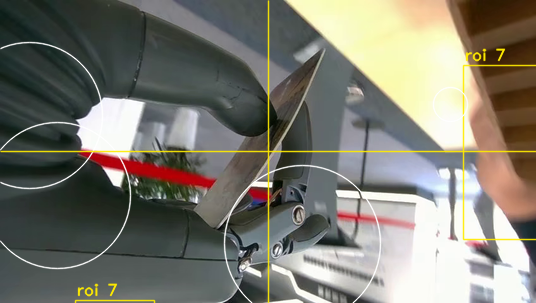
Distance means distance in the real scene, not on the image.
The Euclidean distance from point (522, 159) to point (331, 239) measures one hundred twenty-one centimetres.
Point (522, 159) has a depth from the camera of seventeen centimetres.
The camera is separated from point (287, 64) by one hundred eighty-three centimetres.
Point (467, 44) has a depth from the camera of thirteen centimetres.
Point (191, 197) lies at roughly three hundred three centimetres from the camera.
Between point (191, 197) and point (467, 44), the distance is three hundred ten centimetres.
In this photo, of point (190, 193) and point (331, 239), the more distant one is point (190, 193).
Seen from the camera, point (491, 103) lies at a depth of fifteen centimetres.
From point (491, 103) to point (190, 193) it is three hundred eight centimetres.
